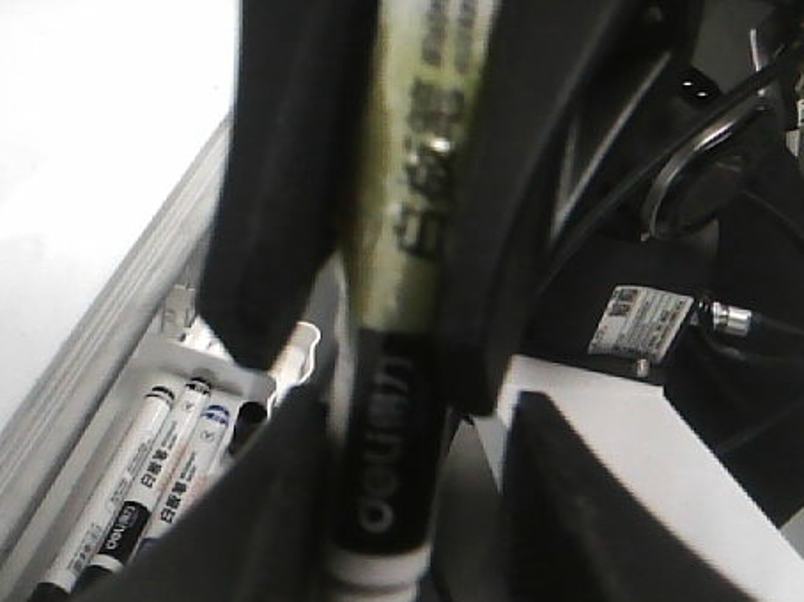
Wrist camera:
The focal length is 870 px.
What horizontal-and-vertical displacement aligns the gripper with the marker at (422, 137)? (in centimetres)

right 0.0 and up 4.6

